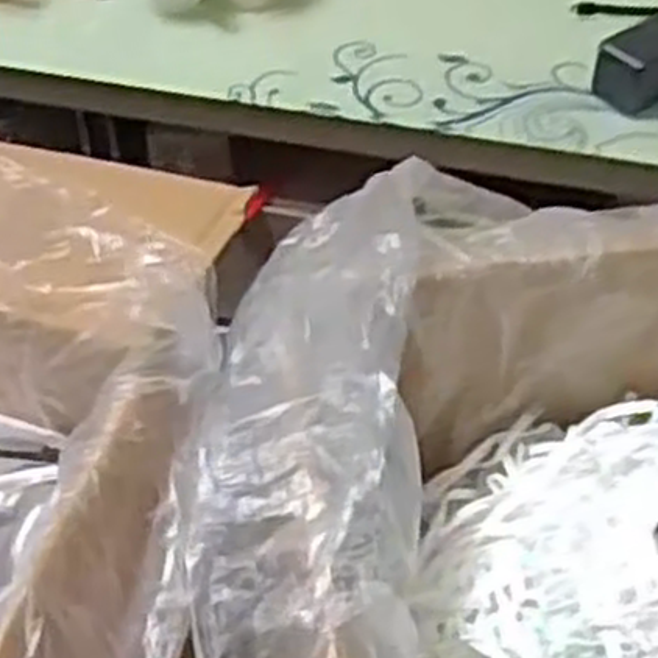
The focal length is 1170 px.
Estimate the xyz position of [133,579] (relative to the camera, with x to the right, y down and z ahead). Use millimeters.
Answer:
(-102, 130, 597)

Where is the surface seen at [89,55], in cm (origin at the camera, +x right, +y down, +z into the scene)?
(-22.4, -25.4, 110.3)

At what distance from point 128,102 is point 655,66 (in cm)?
46.9

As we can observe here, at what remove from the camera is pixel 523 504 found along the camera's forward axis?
714 mm

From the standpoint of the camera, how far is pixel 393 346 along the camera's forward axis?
613mm

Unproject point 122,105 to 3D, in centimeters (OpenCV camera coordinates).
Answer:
(-19.4, -20.9, 110.9)

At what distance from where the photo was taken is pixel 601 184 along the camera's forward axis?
997mm

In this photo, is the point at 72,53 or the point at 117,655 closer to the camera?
the point at 117,655

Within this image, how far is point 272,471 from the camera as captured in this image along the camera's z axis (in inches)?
23.20

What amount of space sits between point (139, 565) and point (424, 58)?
62.3cm

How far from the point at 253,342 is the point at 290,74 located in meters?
0.465

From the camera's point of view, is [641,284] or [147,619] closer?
[147,619]

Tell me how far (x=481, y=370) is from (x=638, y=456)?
0.114m

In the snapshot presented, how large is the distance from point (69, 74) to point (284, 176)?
0.727ft

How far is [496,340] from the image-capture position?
71.1 centimetres

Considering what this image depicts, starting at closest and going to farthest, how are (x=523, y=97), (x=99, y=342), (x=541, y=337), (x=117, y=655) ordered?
(x=117, y=655) → (x=99, y=342) → (x=541, y=337) → (x=523, y=97)

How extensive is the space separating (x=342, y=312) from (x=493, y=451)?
8.06 inches

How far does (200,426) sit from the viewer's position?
62.0cm

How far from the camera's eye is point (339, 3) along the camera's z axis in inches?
44.56

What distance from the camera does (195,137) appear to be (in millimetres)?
1111

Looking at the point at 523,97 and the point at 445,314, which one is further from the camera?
the point at 523,97

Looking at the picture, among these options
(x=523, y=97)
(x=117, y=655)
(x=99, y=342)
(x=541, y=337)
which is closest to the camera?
(x=117, y=655)

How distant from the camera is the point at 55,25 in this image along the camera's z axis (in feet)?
3.705
